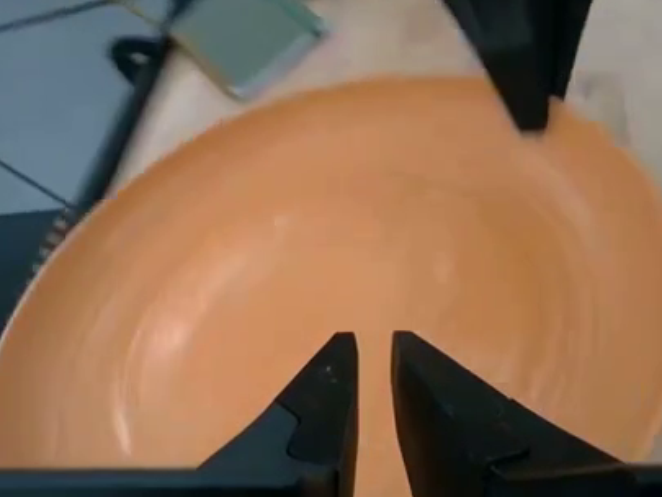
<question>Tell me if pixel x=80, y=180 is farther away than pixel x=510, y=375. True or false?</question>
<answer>true</answer>
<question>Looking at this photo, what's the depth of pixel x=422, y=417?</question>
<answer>8.4 cm, roughly.</answer>
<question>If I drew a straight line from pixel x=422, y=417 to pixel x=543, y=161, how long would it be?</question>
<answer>It's about 18.9 cm.</answer>
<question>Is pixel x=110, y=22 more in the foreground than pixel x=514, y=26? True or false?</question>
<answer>false</answer>
